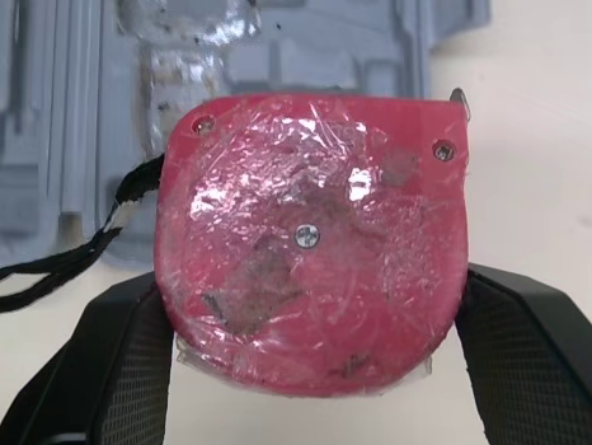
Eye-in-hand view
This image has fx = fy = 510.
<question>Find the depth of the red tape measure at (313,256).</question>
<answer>Depth: 90 mm.</answer>
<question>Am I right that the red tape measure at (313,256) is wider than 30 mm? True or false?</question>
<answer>True</answer>
